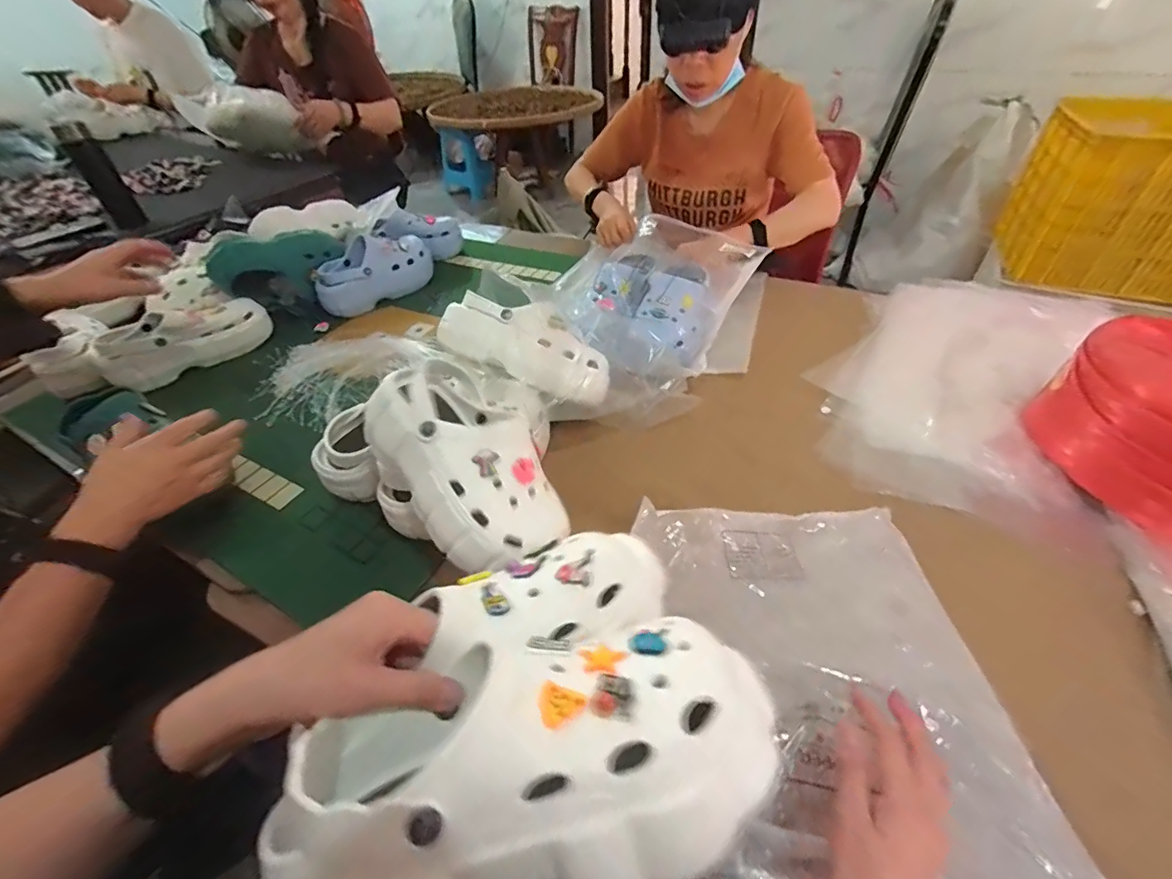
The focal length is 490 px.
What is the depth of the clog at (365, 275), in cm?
104.0
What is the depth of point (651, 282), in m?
0.764
